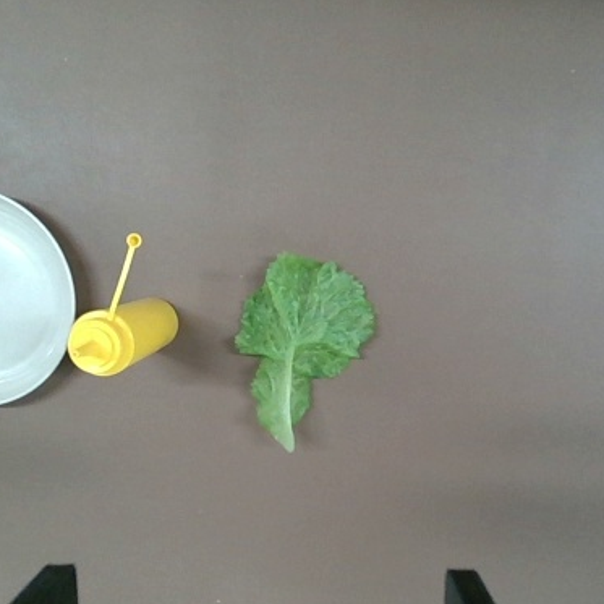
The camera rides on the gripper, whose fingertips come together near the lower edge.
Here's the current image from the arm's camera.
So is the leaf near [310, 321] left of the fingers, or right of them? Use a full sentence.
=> To grasp the leaf near [310, 321], the jaws have to slide right.
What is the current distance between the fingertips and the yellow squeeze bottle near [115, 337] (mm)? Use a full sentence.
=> The Euclidean distance from the gripper fingertips to the yellow squeeze bottle near [115, 337] is 306 millimeters.
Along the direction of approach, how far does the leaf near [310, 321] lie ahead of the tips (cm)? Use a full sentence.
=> Along the tool axis, the leaf near [310, 321] sits beyond the tool tip by 40.4 centimeters.
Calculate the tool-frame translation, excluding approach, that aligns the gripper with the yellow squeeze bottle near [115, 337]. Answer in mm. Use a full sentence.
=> Aligning the claw with the yellow squeeze bottle near [115, 337] in the end effector's frame takes 121 millimeters to the left and 41 millimeters up.
